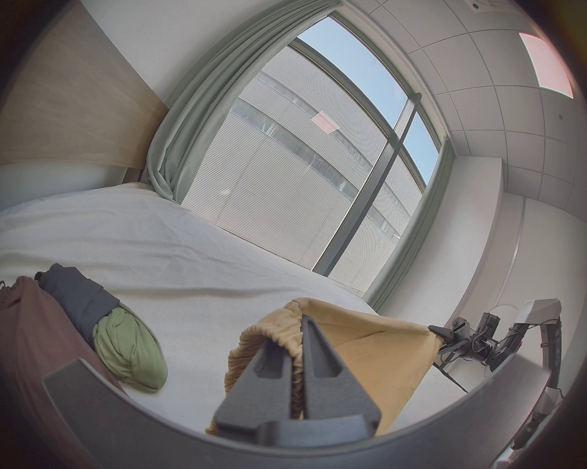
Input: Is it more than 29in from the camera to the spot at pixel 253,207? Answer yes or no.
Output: Yes.
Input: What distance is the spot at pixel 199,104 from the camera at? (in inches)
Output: 26.0in.
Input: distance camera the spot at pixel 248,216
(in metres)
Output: 1.161m.
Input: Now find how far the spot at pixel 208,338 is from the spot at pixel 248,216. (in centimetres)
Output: 97.8cm.
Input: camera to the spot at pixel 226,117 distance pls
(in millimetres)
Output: 818mm.
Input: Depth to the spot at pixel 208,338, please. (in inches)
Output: 10.4in.
